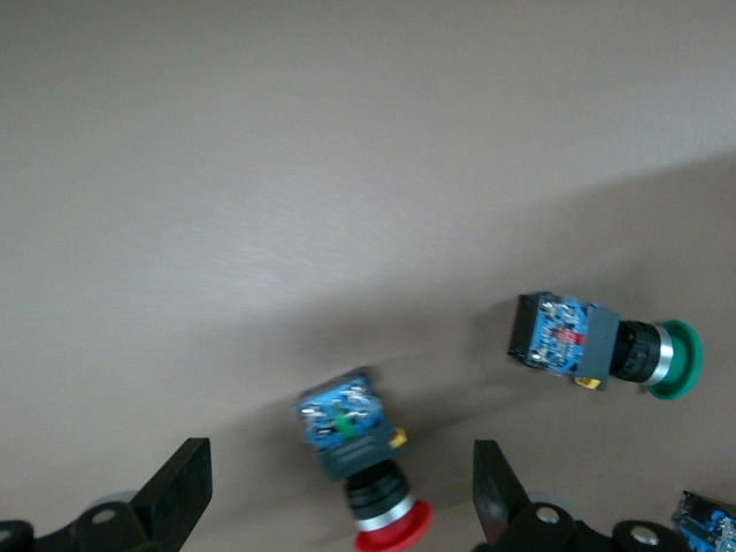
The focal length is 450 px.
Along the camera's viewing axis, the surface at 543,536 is 9.7 centimetres out.
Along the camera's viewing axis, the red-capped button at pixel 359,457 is 19.8 centimetres out.
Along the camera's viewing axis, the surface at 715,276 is 23.5 centimetres out.
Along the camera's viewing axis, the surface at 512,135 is 23.0 centimetres out.
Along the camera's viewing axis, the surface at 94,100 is 22.0 centimetres out.
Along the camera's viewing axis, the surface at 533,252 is 23.0 centimetres out.
